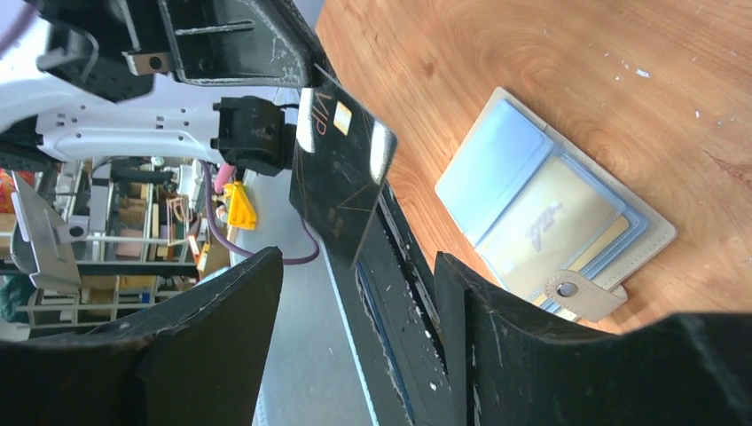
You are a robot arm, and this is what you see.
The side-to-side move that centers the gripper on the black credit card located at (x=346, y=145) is 0.4 centimeters left.
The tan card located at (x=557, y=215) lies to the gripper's right.
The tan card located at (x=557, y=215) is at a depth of 23.7 centimeters.
